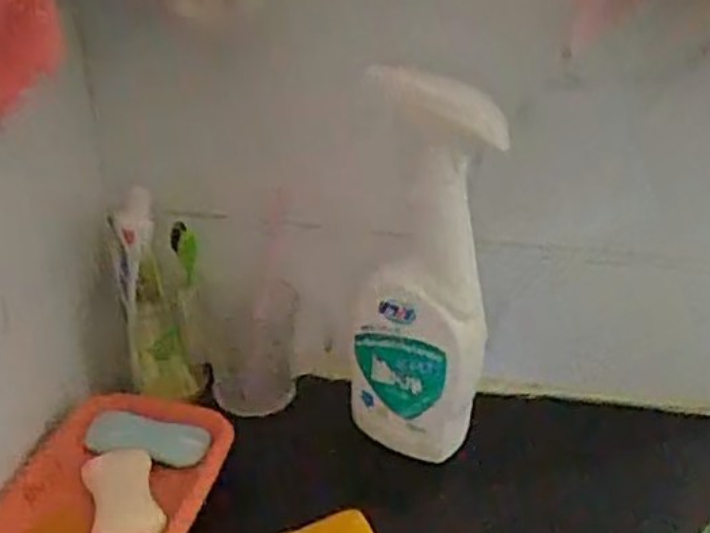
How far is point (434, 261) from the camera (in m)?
0.594
